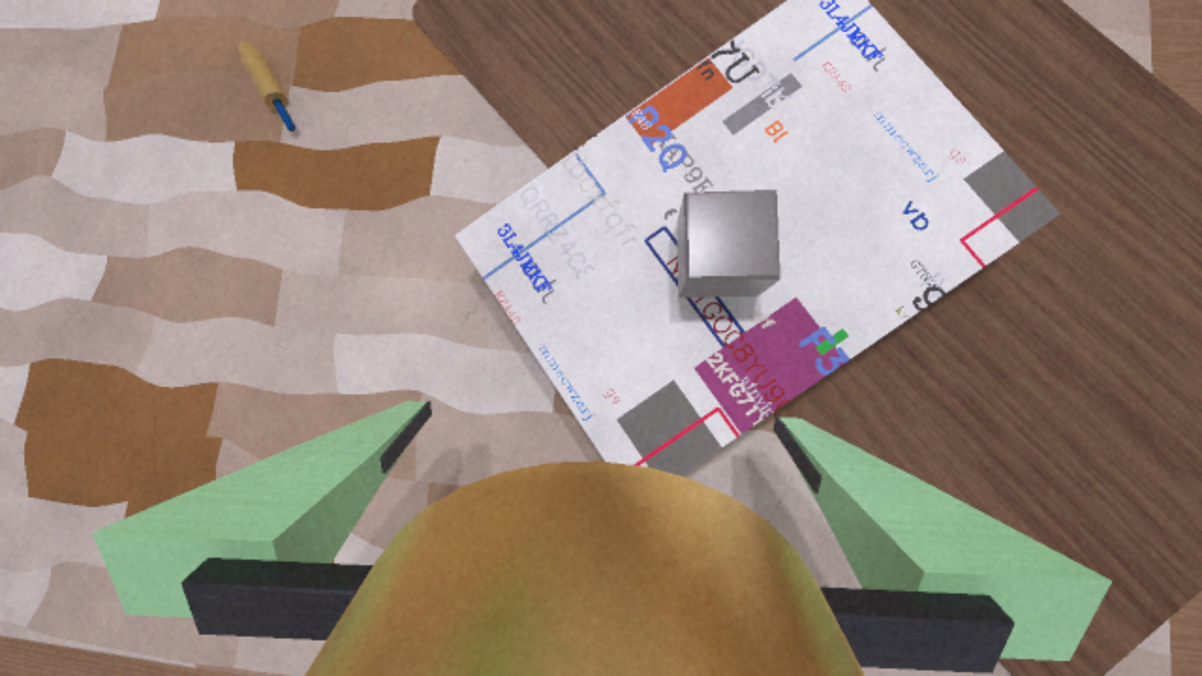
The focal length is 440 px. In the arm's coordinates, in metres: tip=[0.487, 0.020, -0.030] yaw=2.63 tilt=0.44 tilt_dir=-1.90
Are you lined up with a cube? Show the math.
Cube: pixel (727, 243)
Where the gripper would land: (607, 411)
Offset right in the picture ≈ 0.036 m
Offset up in the picture ≈ 0.054 m
Picture right, in the arm's axes = (cos(yaw), sin(yaw)) = (cos(2.63), sin(2.63)) = (-0.872, 0.490)
Picture up, in the arm's axes = (-sin(yaw), cos(yaw)) = (-0.490, -0.872)
Move = offset right · picture right + offset up · picture up = 0.036 · (-0.872, 0.490) + 0.054 · (-0.490, -0.872) = (-0.058, -0.029) m
Goal = tip + move = (0.487, 0.020) + (-0.058, -0.029) = (0.429, -0.009) m
Distance to move = √((-0.058)² + (-0.029)²) = 0.065 m
Lined up (within 0.02 m)? 0.065 ≥ 0.02, so no
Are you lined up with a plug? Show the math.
Plug: pixel (265, 81)
Where the gripper would land: (607, 411)
Offset right in the picture ≈ -0.177 m
Offset up in the picture ≈ 0.150 m
Picture right, in the arm's axes = (cos(yaw), sin(yaw)) = (cos(2.63), sin(2.63)) = (-0.872, 0.490)
Picture up, in the arm's axes = (-sin(yaw), cos(yaw)) = (-0.490, -0.872)
Move = offset right · picture right + offset up · picture up = -0.177 · (-0.872, 0.490) + 0.150 · (-0.490, -0.872) = (0.081, -0.218) m
Goal = tip + move = (0.487, 0.020) + (0.081, -0.218) = (0.568, -0.198) m
Distance to move = √(0.081² + (-0.218)²) = 0.233 m
Lined up (within 0.02 m)? 0.233 ≥ 0.02, so no
